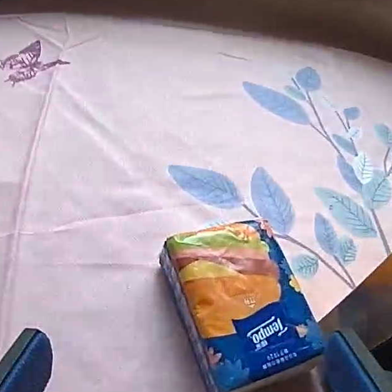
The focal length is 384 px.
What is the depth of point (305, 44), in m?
0.342
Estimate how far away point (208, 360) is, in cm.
13.5
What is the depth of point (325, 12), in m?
0.356
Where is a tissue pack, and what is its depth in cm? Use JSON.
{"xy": [240, 312], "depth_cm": 14.3}
